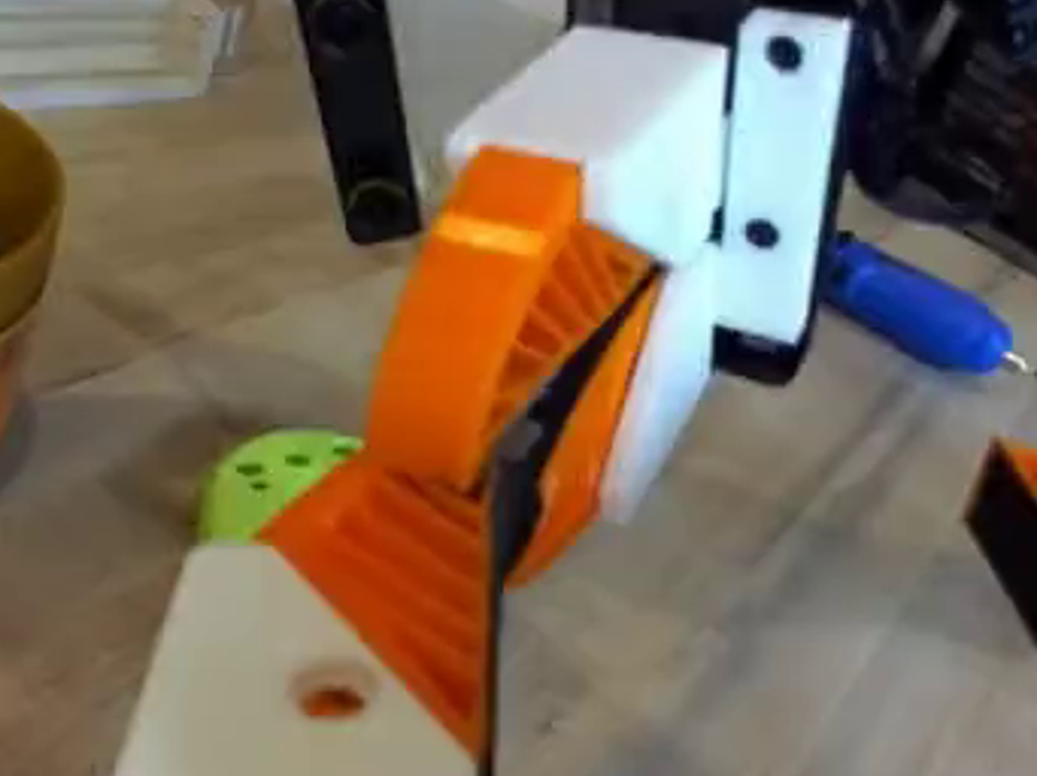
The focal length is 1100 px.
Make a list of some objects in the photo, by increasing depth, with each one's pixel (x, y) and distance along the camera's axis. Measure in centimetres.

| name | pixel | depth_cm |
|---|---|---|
| lime green spotted toy | [271, 471] | 37.6 |
| blue screwdriver | [941, 325] | 66.4 |

